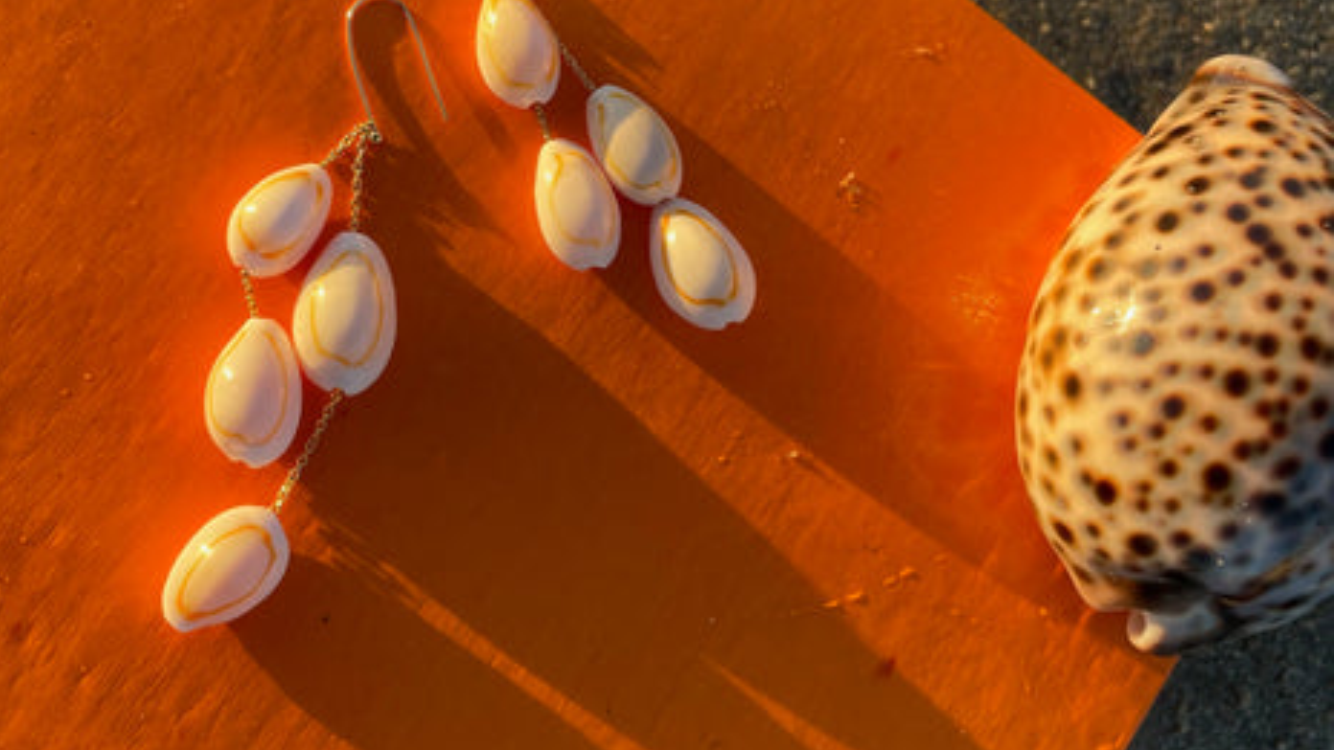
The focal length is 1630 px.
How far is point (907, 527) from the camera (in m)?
0.182
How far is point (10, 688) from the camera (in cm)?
17.5
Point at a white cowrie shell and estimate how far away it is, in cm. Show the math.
Position in the image: (346, 314)
Endpoints: (337, 392), (355, 234)
Size in pixels = √((355 − 337)² + (392 − 234)²) = 159 px
Actual size ≈ 1.7 cm
Distance = focal length × actual size / size in pixels = 1630 × 1.7 / 159 = 17.4 cm
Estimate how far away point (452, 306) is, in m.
0.180
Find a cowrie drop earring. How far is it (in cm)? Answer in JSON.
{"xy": [280, 360], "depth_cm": 17.4}
